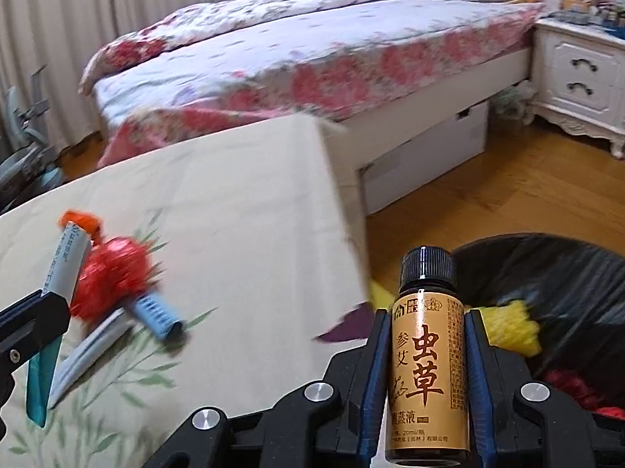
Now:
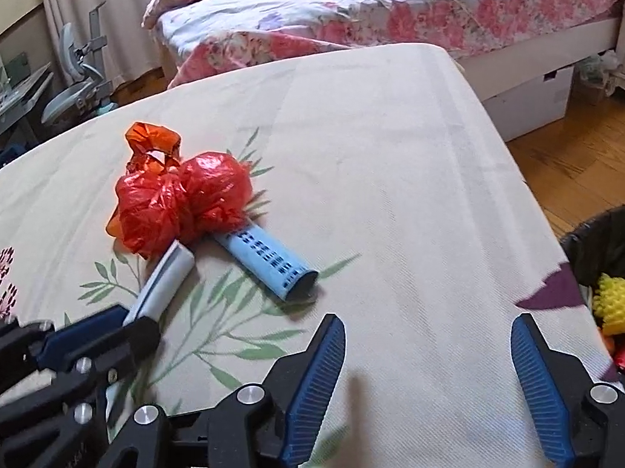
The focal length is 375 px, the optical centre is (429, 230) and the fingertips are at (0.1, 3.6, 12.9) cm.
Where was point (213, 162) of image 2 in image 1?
[121, 244]
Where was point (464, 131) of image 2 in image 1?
[308, 199]
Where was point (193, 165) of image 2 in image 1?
[107, 248]
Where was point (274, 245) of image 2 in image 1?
[161, 304]
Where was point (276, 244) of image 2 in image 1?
[164, 303]
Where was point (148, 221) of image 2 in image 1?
[80, 292]
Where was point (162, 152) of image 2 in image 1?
[88, 234]
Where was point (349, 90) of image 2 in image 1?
[228, 171]
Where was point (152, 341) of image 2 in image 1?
[85, 376]
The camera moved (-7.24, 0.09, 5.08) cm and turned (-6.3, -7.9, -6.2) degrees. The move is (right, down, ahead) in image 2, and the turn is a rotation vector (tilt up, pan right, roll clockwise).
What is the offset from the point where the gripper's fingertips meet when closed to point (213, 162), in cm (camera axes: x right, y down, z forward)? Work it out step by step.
Match in image 1: (121, 244)
Lens distortion: too large to triangulate
Estimated depth ≈ 16.3 cm
Right of the camera ≈ -10.9 cm
Down from the camera ≈ -3.4 cm
Offset = (right, down, depth) − fingertips = (-10.9, -3.4, 16.3) − (0.1, 3.6, 12.9) = (-11.0, -7.0, 3.4) cm
Would the fingertips close on that exact spot? no
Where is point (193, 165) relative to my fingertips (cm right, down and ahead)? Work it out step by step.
Match in image 1: (107, 248)
Lens distortion: too large to triangulate
Estimated depth ≈ 16.0 cm
Right of the camera ≈ -12.0 cm
Down from the camera ≈ -3.3 cm
Offset = (right, down, depth) − fingertips = (-12.0, -3.3, 16.0) − (0.1, 3.6, 12.9) = (-12.1, -6.9, 3.1) cm
Would the fingertips close on that exact spot? no
